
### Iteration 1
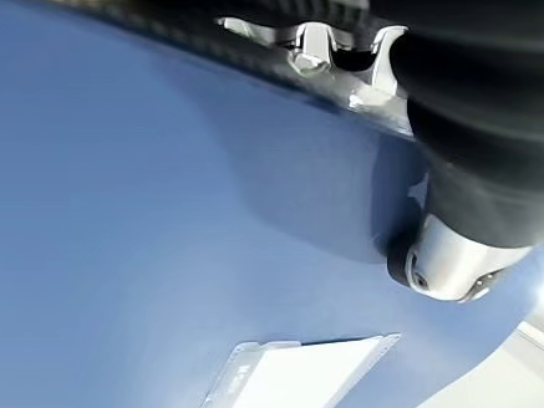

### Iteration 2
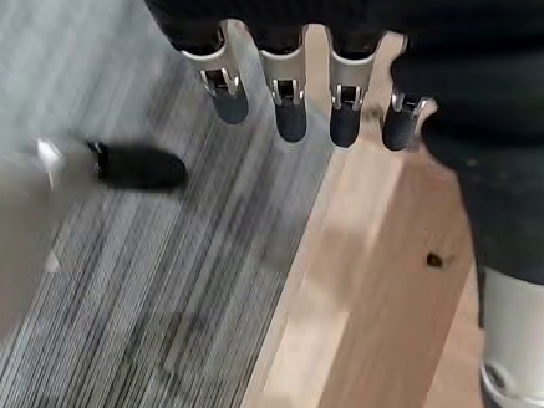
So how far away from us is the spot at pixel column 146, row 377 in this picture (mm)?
about 608mm
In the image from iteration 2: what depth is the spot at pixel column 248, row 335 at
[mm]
about 656mm
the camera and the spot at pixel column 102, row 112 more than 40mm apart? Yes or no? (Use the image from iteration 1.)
yes
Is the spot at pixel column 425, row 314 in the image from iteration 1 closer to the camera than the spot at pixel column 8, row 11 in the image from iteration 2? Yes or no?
yes
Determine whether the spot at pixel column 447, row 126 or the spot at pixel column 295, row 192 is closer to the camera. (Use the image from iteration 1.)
the spot at pixel column 447, row 126
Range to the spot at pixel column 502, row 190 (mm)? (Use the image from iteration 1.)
about 70mm
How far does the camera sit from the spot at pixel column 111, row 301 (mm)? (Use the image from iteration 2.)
about 591mm
